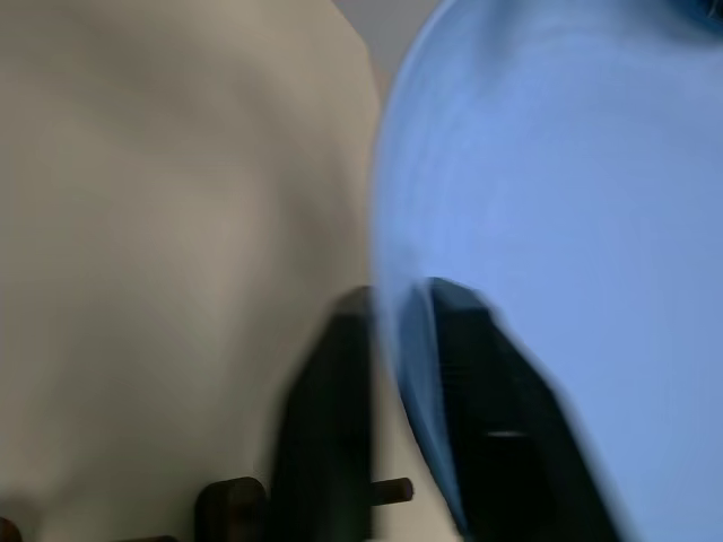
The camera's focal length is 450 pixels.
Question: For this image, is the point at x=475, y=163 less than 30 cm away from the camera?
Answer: yes

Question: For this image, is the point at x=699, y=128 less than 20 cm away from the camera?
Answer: yes

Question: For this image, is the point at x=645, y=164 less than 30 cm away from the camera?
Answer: yes

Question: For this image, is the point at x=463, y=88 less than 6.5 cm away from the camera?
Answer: no

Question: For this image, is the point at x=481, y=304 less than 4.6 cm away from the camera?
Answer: no

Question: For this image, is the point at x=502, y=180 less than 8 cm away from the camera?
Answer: no

